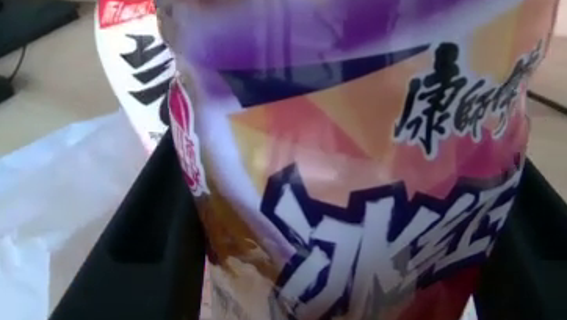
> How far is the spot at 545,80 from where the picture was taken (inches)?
about 16.2 inches
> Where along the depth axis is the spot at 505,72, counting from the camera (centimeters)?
about 6.2 centimeters
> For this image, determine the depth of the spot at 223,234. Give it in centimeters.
about 8.3 centimeters
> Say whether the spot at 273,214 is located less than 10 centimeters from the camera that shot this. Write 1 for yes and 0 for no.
1
